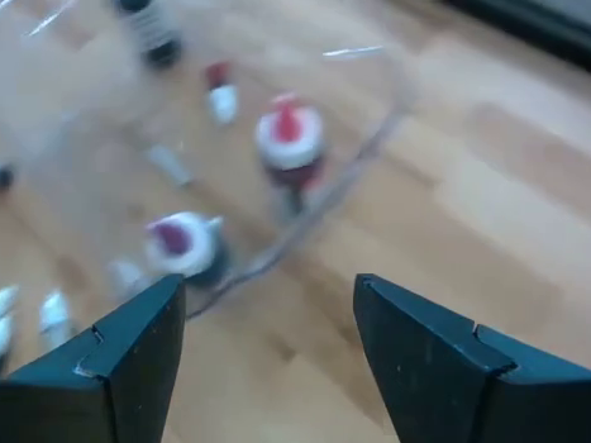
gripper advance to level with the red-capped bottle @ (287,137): 89mm
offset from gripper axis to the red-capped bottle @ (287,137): 10mm right, 29mm up
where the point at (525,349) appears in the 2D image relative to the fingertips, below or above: below
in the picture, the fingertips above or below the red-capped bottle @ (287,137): below
